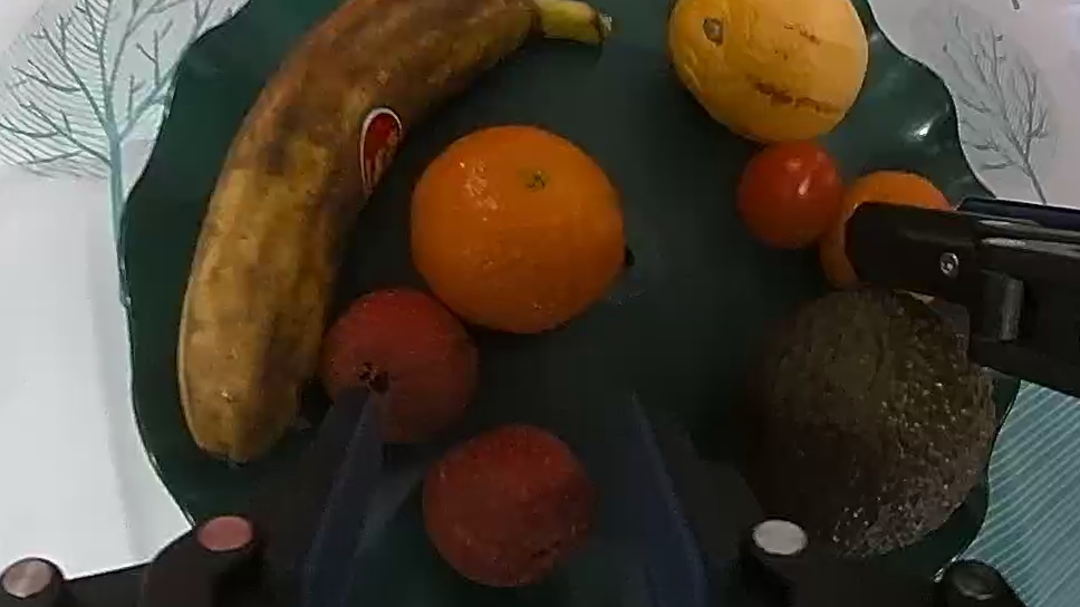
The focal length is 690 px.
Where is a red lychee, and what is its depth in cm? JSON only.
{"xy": [399, 359], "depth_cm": 13.4}
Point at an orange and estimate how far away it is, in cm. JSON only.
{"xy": [514, 231], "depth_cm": 13.6}
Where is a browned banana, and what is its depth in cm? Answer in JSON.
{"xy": [319, 192], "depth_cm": 13.6}
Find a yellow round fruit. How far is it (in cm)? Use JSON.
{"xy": [765, 47], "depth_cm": 15.4}
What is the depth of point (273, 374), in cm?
12.6
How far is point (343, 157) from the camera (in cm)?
14.0
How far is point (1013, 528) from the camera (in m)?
0.16
